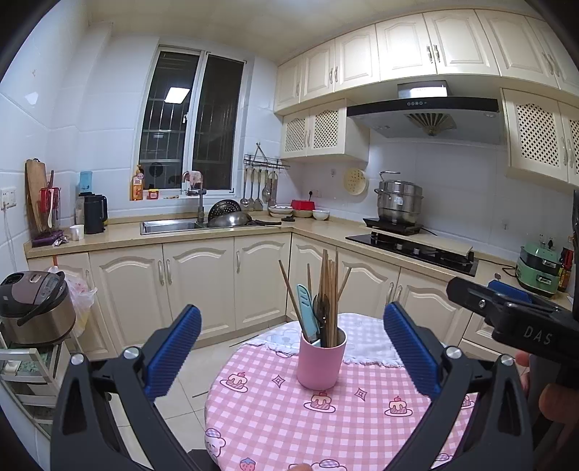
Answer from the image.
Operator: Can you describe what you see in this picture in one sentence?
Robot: A kitchen with cream cabinets and a wooden-toned countertop is seen past the black and blue gripper fingers, with a utensil holder standing on a checked tablecloth in front.
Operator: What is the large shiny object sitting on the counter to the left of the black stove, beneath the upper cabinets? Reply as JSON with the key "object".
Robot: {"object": "metal pot"}
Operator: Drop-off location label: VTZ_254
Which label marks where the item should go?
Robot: The item should go to the location labelled VTZ_254.
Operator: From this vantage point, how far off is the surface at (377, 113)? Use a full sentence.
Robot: The surface at (377, 113) sits 1.010 metres from the camera.
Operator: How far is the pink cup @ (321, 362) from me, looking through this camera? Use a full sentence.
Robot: The camera sees the pink cup @ (321, 362) at a depth of 0.329 metres.
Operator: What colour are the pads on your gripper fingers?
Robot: Blue
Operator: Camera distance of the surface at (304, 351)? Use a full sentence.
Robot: The distance between the lens and the surface at (304, 351) is 0.344 metres.
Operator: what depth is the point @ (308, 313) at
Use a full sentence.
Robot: The point @ (308, 313) has a depth from the camera of 0.379 metres.
